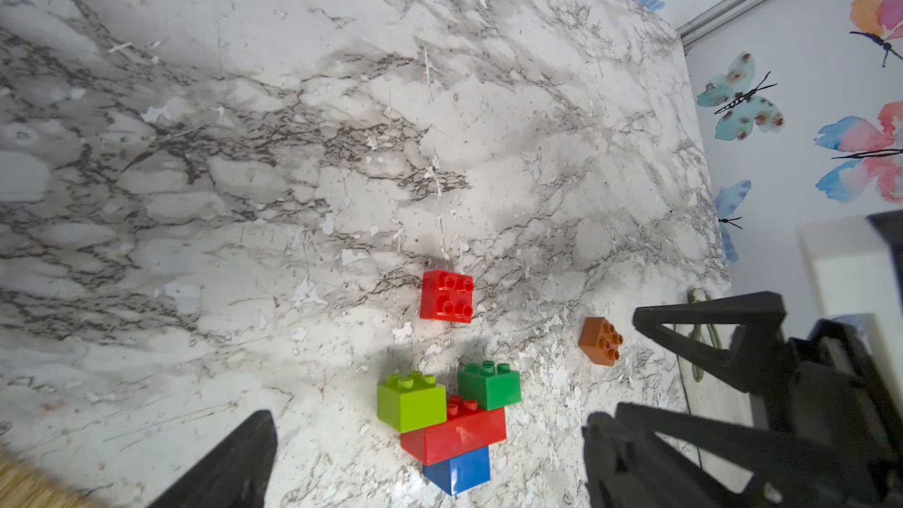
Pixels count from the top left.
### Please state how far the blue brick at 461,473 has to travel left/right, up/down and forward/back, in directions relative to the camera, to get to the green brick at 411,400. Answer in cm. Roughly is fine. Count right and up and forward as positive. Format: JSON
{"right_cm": -3, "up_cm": 5, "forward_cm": -1}

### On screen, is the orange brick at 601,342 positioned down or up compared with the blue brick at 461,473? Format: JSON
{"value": "up"}

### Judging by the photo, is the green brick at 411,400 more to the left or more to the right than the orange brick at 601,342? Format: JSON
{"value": "left"}

